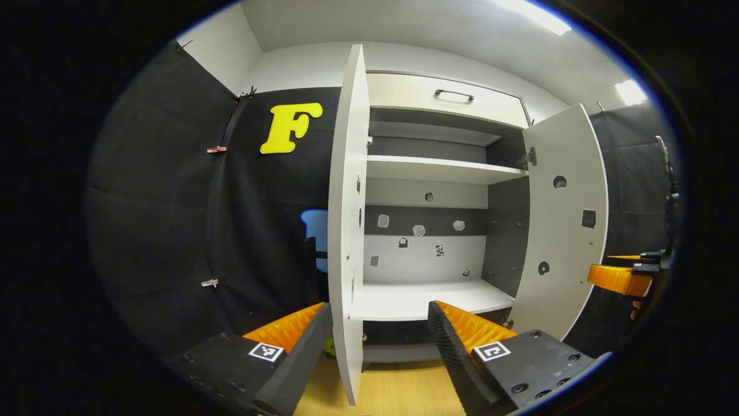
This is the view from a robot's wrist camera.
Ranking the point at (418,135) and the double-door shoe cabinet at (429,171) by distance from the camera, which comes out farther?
The point at (418,135)
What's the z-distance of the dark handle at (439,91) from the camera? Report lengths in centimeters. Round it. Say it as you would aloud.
Thirty-seven centimetres
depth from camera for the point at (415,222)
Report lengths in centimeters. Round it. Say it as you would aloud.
Sixty-seven centimetres
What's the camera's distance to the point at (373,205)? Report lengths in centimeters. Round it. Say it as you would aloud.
Sixty-seven centimetres
